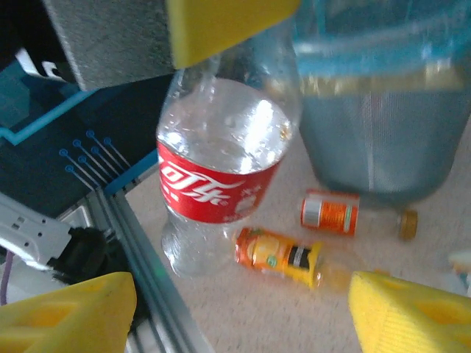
Operator: Working up from the photo's lower edge, would the red-capped cola bottle at (221, 176) be met later than the yellow-labelled bottle at (280, 254)?
Robot: yes
Operator: If grasping right here misses the yellow-labelled bottle at (280, 254), was the gripper too far to the right or left in the camera view?
Robot: left
